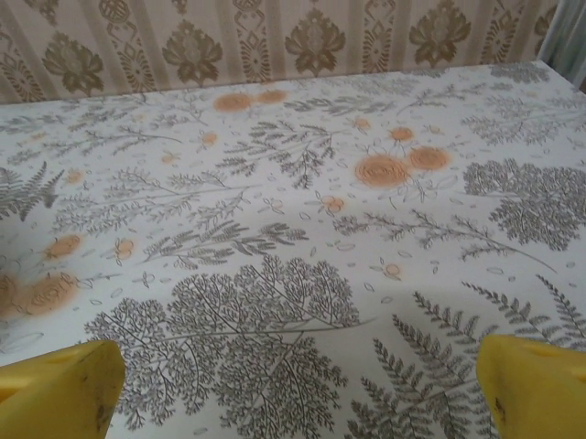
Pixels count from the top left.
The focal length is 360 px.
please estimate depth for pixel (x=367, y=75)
It's about 39.4 centimeters away.
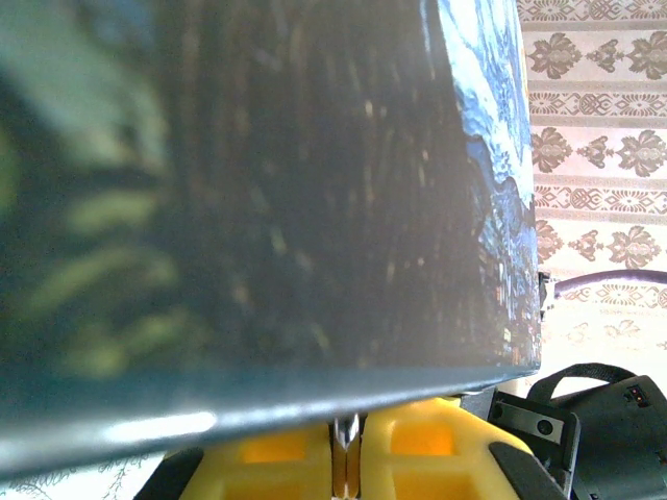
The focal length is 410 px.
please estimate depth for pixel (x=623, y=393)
It's about 21.0 centimeters away.
